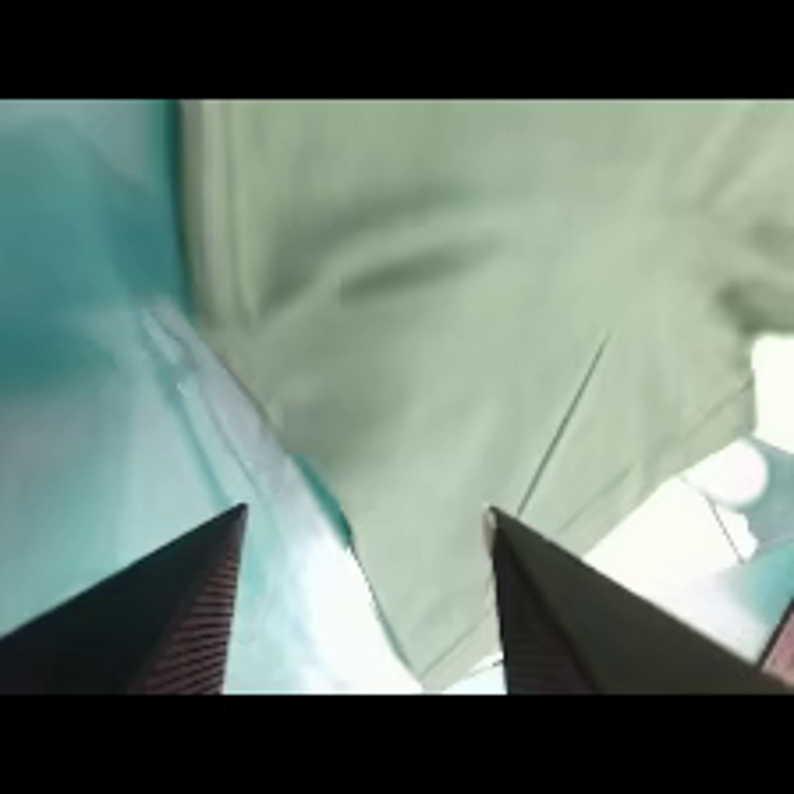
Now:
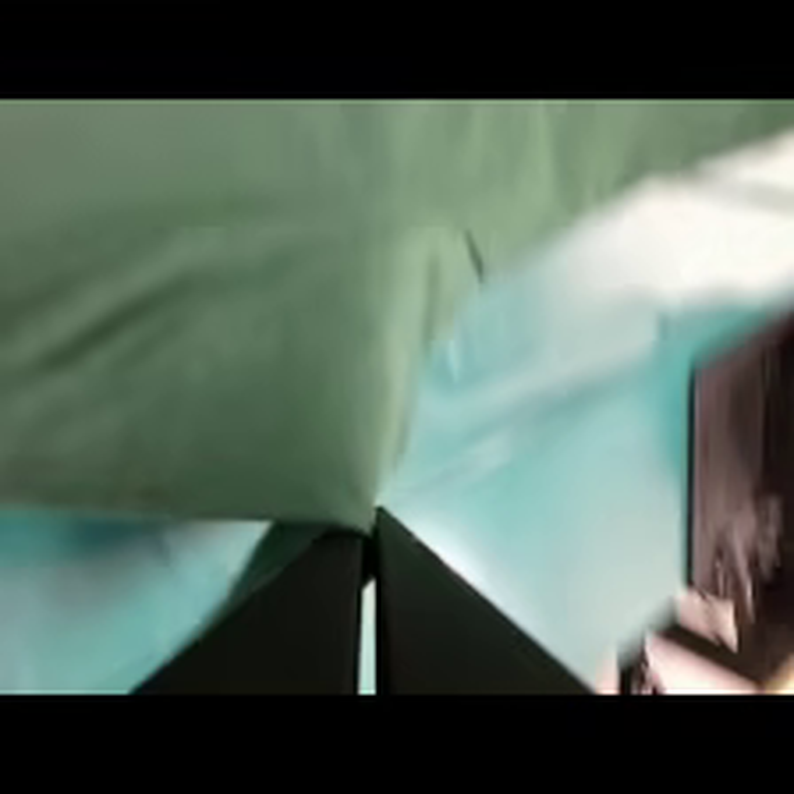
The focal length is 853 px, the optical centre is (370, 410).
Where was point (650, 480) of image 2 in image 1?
[770, 605]
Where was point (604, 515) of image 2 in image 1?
[723, 630]
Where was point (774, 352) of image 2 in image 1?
out of view
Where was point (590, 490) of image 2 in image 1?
[725, 607]
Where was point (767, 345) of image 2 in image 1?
out of view
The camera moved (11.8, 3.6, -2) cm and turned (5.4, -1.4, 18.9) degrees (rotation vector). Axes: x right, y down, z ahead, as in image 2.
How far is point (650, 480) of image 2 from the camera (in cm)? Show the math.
In image 1: (770, 605)
Lens distortion: small
Corrected for the turn = (770, 605) rotated by (-5.4, 1.4, -18.9) degrees = (860, 543)
Disparity in x = 860 − 650 = 210 px
Pixels from centre = 860 − 370 = 490 px
Depth = (focal length × move right − pixels from centre × move ahead) ÷ disparity = (853 × 11.8 − 490 × (-2)) ÷ 210 = (10065.4 − (-980)) ÷ 210 = 11045.4 ÷ 210 = 52.6 cm
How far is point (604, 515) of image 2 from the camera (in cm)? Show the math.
In image 1: (723, 630)
Lens distortion: small
Corrected for the turn = (723, 630) rotated by (-5.4, 1.4, -18.9) degrees = (823, 584)
Disparity in x = 823 − 604 = 219 px
Pixels from centre = 823 − 370 = 453 px
Depth = (focal length × move right − pixels from centre × move ahead) ÷ disparity = (853 × 11.8 − 453 × (-2)) ÷ 219 = (10065.4 − (-906)) ÷ 219 = 10971.4 ÷ 219 = 50.1 cm
